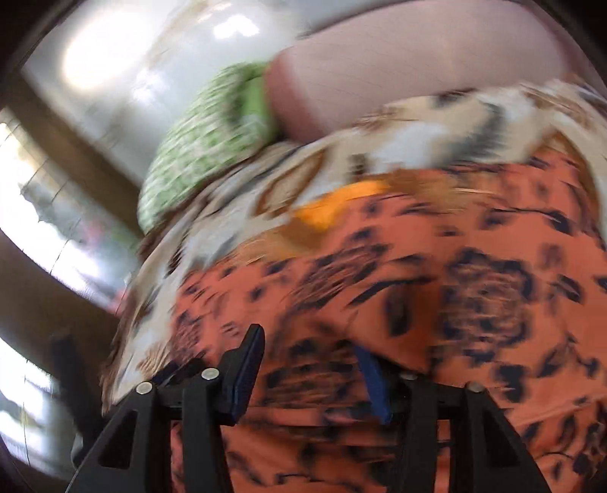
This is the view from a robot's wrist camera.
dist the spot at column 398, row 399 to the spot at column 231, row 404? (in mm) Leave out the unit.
57
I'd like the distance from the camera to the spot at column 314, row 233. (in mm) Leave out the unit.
215
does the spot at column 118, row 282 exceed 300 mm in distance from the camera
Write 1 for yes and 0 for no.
1
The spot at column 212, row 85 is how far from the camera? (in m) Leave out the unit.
0.419
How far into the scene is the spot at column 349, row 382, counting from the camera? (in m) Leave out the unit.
0.123
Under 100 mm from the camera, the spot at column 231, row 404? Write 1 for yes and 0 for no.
1
